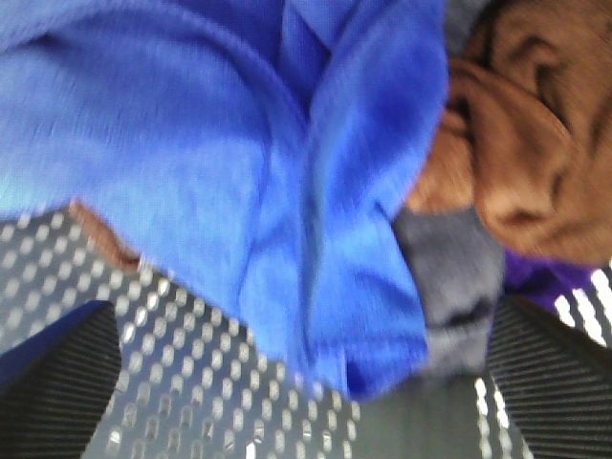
- the depth at the royal-blue towel at [259, 163]?
A) 7.1in B) 11.5in
- A)
- The brown cloth at [535, 125] or the spot at [451, 402], farther from camera?
A) the spot at [451, 402] B) the brown cloth at [535, 125]
- A)
- Checking: how far is the grey perforated basket at [192, 383] from my camera right now?
A) 3.8in B) 1.7in C) 8.4in
- C)
- Say how far the royal-blue towel at [259, 163] is from the brown cloth at [535, 125].
A) 11.3in B) 4.0in C) 6.8in D) 18.8in
- B)
- What's the additional depth of the grey cloth at [454, 277] compared with the spot at [16, 394]?
A) 2.8in B) 4.5in
- B)
- If I drew a straight line from the grey perforated basket at [192, 383] to the grey cloth at [454, 277], how long would it be?
A) 4.9in B) 2.4in
- A)
- I need the actual distance from the spot at [279, 75] to the spot at [377, 372], not the on-screen one.
A) 3.4in B) 5.1in
- B)
- what is distance of the spot at [377, 372] to the camera
A) 3.8in B) 1.9in C) 16.5in D) 8.0in
- D)
